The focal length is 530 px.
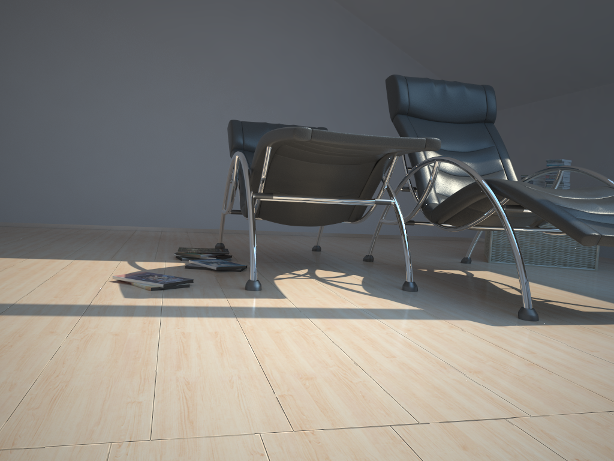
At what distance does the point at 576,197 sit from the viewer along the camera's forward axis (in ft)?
7.65

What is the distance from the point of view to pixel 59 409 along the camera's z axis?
39.8 inches

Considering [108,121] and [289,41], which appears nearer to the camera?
[108,121]

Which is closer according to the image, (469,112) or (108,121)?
(469,112)

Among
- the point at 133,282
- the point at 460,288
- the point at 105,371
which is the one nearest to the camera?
the point at 105,371

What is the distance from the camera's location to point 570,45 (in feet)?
14.1

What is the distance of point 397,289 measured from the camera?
8.45 ft

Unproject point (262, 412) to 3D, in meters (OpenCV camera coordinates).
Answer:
(-0.09, 0.36, 1.04)

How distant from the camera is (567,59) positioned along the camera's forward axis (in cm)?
448

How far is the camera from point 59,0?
5034 millimetres

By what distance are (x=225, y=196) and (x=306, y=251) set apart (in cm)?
81

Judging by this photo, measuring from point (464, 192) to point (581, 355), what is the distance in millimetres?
1130

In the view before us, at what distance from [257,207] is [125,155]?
3.01 meters

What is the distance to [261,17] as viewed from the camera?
550 cm

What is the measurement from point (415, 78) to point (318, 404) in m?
2.81

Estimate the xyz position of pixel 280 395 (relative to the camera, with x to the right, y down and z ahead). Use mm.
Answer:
(-57, 351, 1135)

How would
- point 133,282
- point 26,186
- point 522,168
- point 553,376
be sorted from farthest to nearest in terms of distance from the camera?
point 522,168
point 26,186
point 133,282
point 553,376

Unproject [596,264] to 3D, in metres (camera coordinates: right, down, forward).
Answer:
(2.06, 0.24, 3.78)

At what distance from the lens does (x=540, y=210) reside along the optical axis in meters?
2.07

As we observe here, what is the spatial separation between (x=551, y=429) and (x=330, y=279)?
5.90ft

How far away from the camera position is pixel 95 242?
13.3ft

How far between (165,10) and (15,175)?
2154 millimetres

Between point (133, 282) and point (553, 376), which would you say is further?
point (133, 282)
